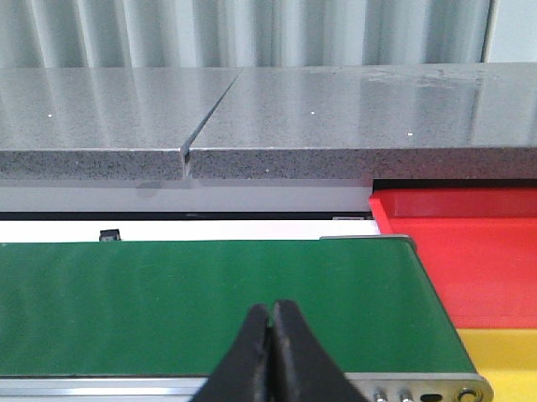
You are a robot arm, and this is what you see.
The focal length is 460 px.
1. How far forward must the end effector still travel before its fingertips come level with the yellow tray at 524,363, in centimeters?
17.9
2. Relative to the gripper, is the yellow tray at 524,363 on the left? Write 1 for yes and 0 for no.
0
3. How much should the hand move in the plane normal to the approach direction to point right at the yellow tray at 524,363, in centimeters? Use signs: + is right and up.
(18.0, -14.8)
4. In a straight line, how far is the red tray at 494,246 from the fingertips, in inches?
17.6
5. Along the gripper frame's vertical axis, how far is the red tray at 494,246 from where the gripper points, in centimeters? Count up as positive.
-13.6
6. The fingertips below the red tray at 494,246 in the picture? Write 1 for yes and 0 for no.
1
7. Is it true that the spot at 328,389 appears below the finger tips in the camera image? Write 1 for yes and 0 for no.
1
